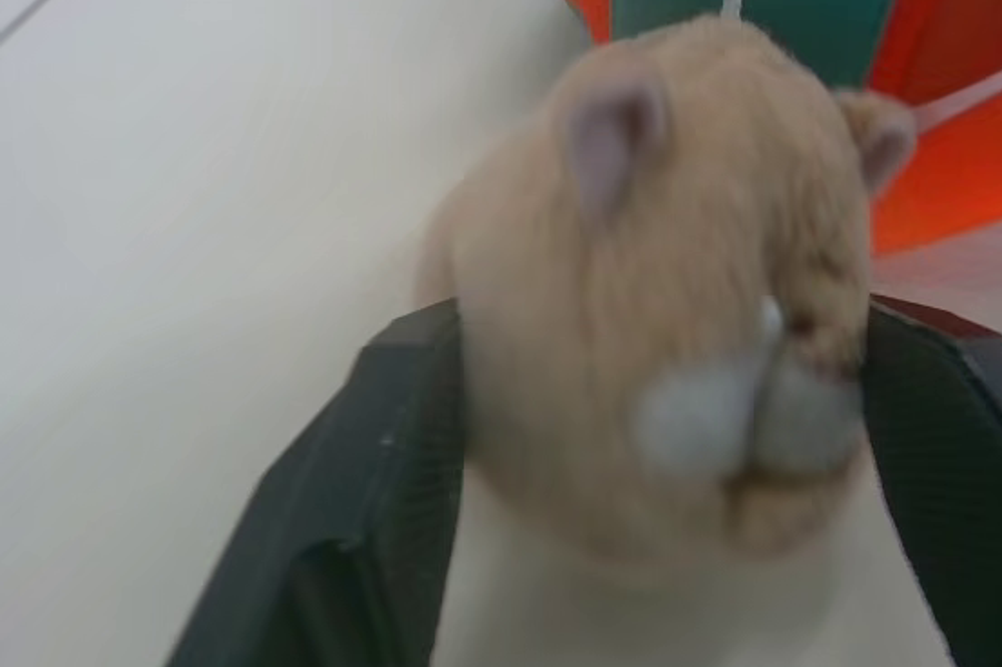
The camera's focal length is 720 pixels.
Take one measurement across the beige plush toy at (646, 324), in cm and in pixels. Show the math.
Physical size: about 7.4 cm
Edge pixels: (608, 558), (697, 16)
Apparent size = sqrt((697 - 608)^2 + (558 - 16)^2) = 549 px
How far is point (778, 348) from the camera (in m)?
0.084
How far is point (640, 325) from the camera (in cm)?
7.8
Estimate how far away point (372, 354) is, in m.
0.079
